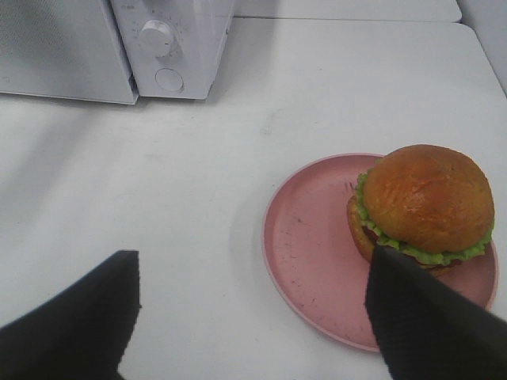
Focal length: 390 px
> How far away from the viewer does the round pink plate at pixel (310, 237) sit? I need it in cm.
39.8 centimeters
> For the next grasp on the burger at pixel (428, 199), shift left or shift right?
right
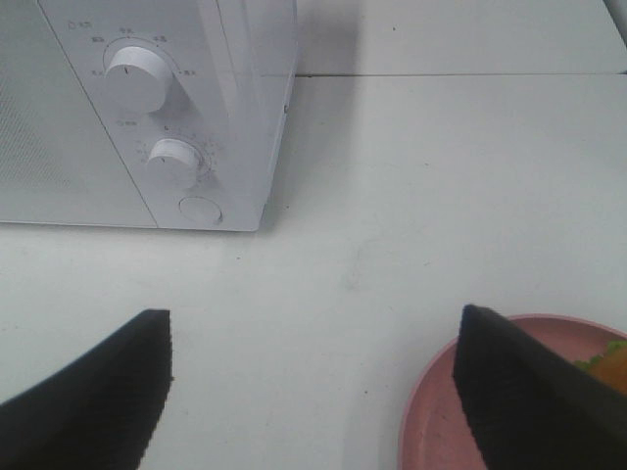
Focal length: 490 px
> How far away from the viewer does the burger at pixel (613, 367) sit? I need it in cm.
26.7 centimeters
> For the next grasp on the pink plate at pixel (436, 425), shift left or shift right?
right
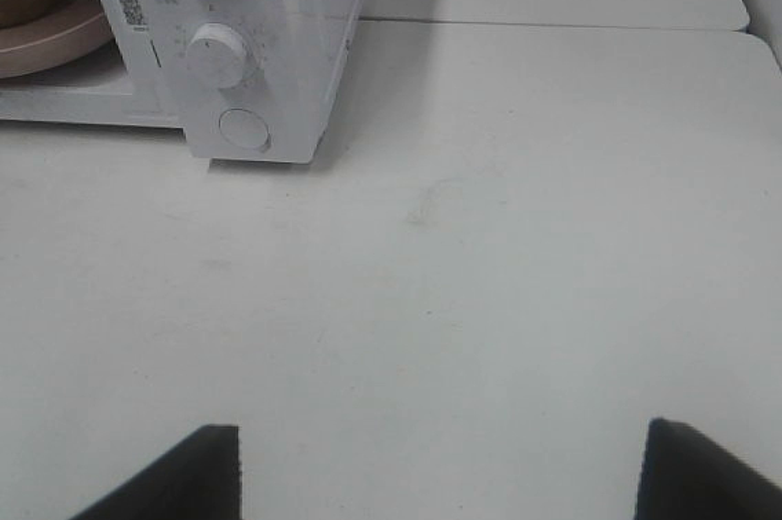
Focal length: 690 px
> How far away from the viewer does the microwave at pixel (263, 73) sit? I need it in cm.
46.1 centimeters
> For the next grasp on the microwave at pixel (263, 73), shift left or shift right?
left
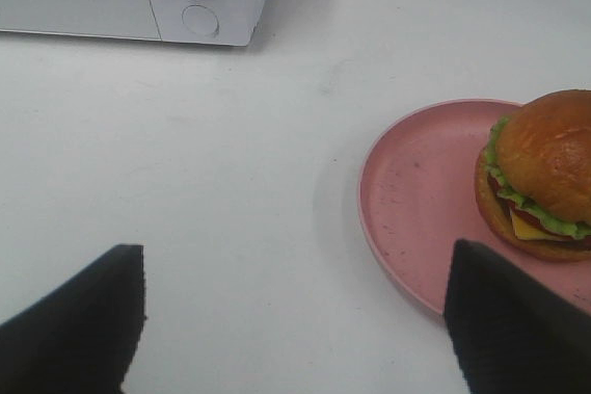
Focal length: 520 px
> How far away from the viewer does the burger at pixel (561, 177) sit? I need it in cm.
31.7 centimeters
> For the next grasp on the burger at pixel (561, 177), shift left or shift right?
right
